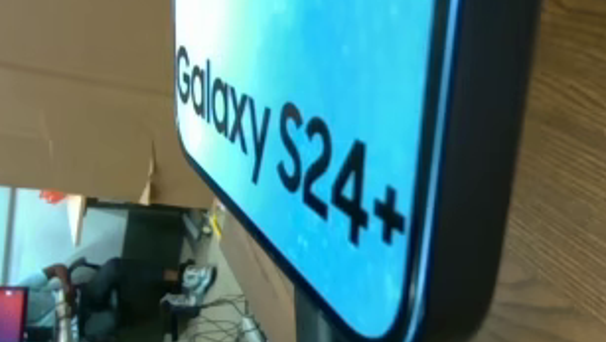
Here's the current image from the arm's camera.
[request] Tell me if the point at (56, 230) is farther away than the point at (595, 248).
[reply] yes
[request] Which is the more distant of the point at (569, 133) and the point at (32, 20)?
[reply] the point at (32, 20)
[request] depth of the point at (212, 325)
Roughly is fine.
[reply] about 307cm
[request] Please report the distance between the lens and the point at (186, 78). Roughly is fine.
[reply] about 10cm
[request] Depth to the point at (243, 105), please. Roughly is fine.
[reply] about 8cm
